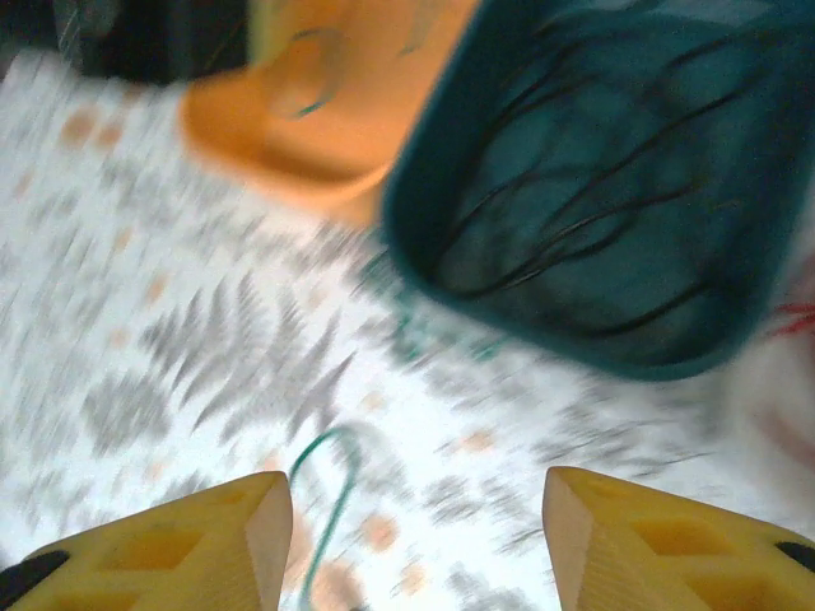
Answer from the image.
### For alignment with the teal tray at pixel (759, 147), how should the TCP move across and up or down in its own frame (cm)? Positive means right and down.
[+17.6, -3.9]

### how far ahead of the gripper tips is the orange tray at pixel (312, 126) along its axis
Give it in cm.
29.3

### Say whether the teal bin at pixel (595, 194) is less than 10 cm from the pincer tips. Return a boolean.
False

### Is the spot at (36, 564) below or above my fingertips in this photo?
Below

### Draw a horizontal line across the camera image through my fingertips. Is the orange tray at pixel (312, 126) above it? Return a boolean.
True

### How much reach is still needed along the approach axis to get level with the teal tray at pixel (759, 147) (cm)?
18.8

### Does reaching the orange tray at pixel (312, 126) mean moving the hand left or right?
left

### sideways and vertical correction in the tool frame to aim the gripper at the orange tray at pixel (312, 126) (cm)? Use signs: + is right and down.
[-6.7, -3.9]

